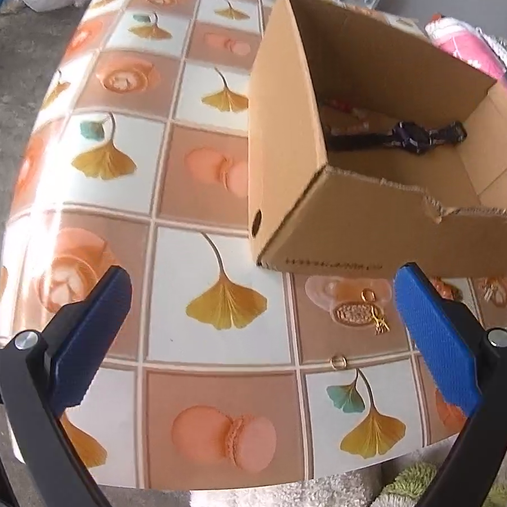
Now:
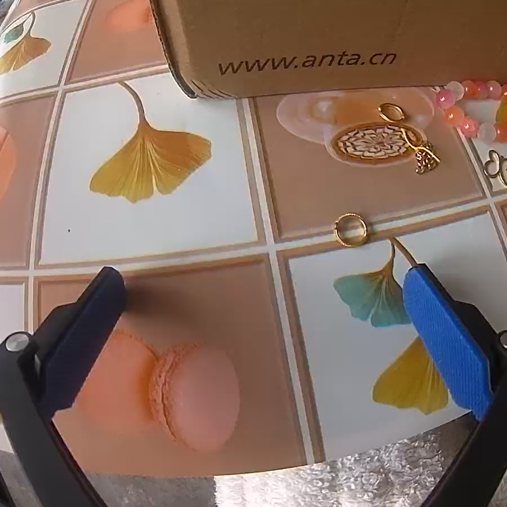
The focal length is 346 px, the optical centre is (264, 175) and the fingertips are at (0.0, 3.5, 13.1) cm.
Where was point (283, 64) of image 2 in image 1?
[320, 264]
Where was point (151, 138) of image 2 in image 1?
[229, 288]
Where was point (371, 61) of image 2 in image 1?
[367, 268]
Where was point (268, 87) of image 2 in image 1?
[304, 270]
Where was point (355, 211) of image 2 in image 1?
[341, 352]
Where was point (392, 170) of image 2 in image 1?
[363, 331]
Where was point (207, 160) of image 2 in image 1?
[264, 310]
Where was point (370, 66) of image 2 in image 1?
[365, 270]
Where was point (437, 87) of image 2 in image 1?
[396, 279]
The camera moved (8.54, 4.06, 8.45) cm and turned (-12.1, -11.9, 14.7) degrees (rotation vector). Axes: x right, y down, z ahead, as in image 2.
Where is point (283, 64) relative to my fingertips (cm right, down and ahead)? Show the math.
In image 1: (320, 264)
Lens distortion: small
Corrected for the turn = (320, 264) rotated by (12.1, 11.9, -14.7) degrees = (407, 166)
Disparity in x = 407 − 283 = 124 px
Pixels from centre = 407 − 264 = 143 px
Depth = (focal length × move right − pixels from centre × move ahead) ÷ disparity = (346 × 8.54 − 143 × 8.45) ÷ 124 = (2954.84 − 1208.35) ÷ 124 = 1746.49 ÷ 124 = 14.1 cm
Right of the camera = (x − centre x) × depth ÷ focal length = (283 − 264) × 14.1 ÷ 346 = 0.8 cm
Down from the camera = (y − centre y) × depth ÷ focal length = (64 − 175) × 14.1 ÷ 346 = -4.5 cm
From the fingertips = (right, down, depth) − fingertips = (0.8, -4.5, 14.1) − (0.0, 3.5, 13.1) = (0.8, -8.0, 1.0) cm
If I closed now, would that point be between the fingertips? no
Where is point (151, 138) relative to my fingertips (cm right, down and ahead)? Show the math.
In image 1: (229, 288)
Lens distortion: small
Corrected for the turn = (229, 288) rotated by (12.1, 11.9, -14.7) degrees = (320, 208)
Disparity in x = 320 − 151 = 169 px
Pixels from centre = 320 − 264 = 56 px
Depth = (focal length × move right − pixels from centre × move ahead) ÷ disparity = (346 × 8.54 − 56 × 8.45) ÷ 169 = (2954.84 − 473.2) ÷ 169 = 2481.64 ÷ 169 = 14.7 cm
Right of the camera ≈ -5.0 cm
Down from the camera ≈ -1.6 cm
From the fingertips = (right, down, depth) − fingertips = (-5.0, -1.6, 14.7) − (0.0, 3.5, 13.1) = (-5.0, -5.1, 1.6) cm
If I closed now, would that point be between the fingertips? no
